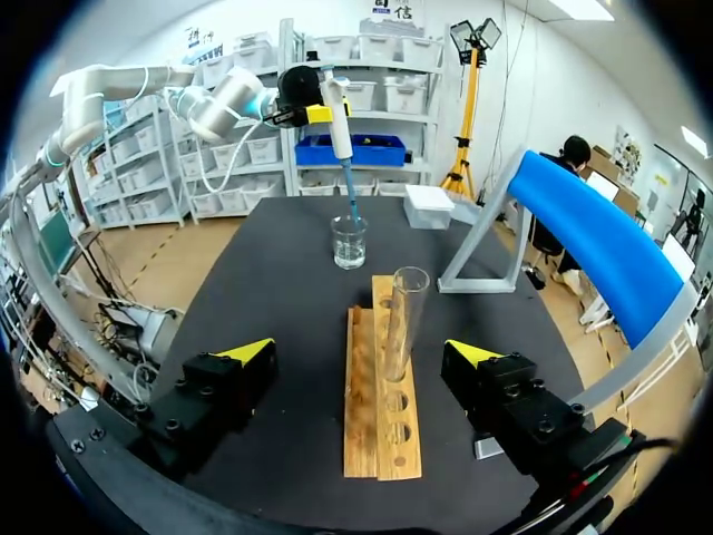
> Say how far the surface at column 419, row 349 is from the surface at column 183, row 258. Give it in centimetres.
211.7 centimeters.
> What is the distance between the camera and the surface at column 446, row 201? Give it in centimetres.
54.7 centimeters.
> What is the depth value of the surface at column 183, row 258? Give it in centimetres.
163.4 centimeters.
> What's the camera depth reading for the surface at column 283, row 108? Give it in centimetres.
33.3 centimeters.
